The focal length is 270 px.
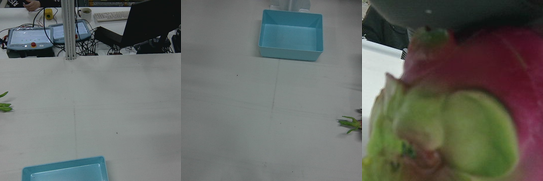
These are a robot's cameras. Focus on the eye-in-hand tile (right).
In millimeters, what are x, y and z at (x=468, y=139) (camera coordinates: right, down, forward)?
(5, 15, 81)

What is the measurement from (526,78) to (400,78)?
0.041 metres

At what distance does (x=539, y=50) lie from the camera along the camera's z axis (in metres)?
0.083

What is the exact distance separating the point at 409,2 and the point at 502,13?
1.08 inches

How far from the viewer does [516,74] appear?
8.1 centimetres

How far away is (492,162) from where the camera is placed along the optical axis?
81 millimetres

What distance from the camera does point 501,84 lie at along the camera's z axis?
3.17 inches

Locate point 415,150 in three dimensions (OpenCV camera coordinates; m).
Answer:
(-0.011, 0.019, 0.084)

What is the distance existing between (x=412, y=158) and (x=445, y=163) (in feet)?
0.036

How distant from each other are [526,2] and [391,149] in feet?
0.200

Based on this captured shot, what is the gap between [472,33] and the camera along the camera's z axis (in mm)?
87

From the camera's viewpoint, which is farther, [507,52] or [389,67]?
[389,67]

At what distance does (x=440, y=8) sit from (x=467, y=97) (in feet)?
0.090

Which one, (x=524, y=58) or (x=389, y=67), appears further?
(x=389, y=67)

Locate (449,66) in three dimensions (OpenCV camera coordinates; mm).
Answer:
(-1, -7, 85)

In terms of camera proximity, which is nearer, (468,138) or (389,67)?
(468,138)

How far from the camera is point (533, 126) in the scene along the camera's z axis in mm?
83

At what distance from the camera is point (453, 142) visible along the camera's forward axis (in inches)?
3.20

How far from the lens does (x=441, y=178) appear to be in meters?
0.084

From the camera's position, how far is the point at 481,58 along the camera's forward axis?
0.082 m

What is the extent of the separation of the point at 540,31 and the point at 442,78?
3.4 cm
